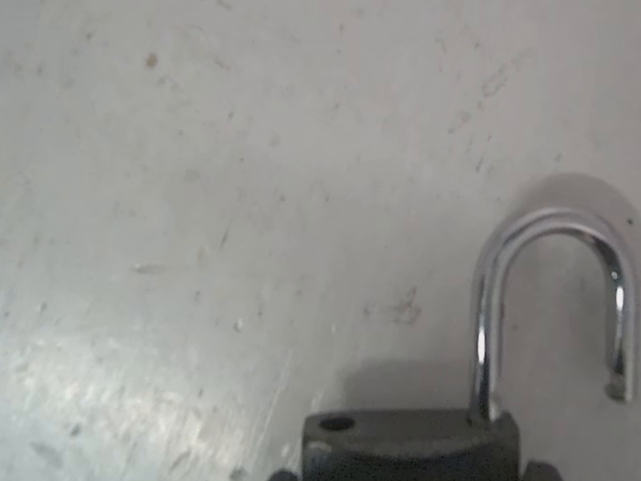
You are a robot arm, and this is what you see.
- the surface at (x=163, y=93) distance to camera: 4.0 in
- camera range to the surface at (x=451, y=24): 3.7 in
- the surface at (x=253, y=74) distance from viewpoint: 3.9 in
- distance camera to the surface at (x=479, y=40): 3.7 in
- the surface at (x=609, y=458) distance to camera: 3.9 in
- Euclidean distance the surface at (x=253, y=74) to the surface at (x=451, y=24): 1.3 in
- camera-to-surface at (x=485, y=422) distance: 3.6 in
